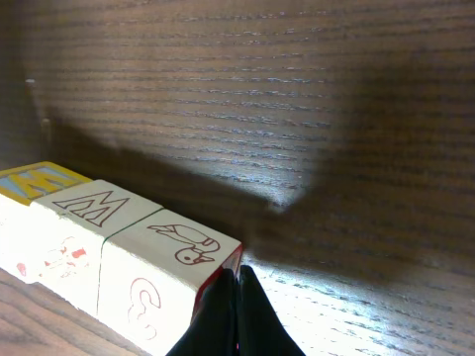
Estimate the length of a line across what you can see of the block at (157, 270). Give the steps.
True size ≈ 3.9 cm
Endpoints: (112, 327), (197, 222)
Size in pixels = √((197 − 112)² + (327 − 222)²) = 135 px
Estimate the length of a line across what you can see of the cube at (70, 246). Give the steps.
True size ≈ 3.9 cm
Endpoints: (47, 286), (109, 183)
Size in pixels = √((109 − 47)² + (286 − 183)²) = 120 px
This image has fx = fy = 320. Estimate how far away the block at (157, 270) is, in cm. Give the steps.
Depth = focal length × true size ÷ size in pixels = 320 × 3.9 ÷ 135 = 9.2 cm
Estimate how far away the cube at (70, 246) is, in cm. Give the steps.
Depth = focal length × true size ÷ size in pixels = 320 × 3.9 ÷ 120 = 10.4 cm
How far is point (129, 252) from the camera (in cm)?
8.5
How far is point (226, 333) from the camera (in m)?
0.061
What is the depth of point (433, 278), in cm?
8.7
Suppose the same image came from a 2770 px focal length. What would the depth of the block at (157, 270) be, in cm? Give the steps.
Depth = focal length × true size ÷ size in pixels = 2770 × 3.9 ÷ 135 = 80.0 cm
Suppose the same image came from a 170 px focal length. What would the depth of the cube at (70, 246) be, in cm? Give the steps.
Depth = focal length × true size ÷ size in pixels = 170 × 3.9 ÷ 120 = 5.5 cm
